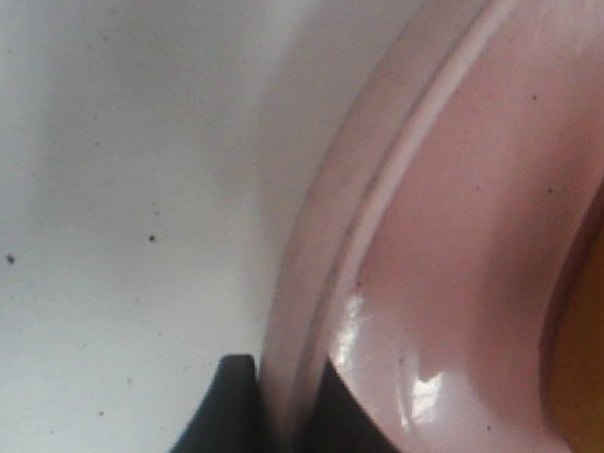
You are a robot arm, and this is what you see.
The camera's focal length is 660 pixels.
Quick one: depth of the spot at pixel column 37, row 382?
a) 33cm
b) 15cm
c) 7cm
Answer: b
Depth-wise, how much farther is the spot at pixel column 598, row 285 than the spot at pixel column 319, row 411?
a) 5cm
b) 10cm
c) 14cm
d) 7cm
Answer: a
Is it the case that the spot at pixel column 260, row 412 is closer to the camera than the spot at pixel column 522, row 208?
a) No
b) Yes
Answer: b
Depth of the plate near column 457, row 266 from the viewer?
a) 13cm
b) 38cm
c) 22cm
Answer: a
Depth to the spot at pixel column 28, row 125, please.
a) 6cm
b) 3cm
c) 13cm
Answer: c
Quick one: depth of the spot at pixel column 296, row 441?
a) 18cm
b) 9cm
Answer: b
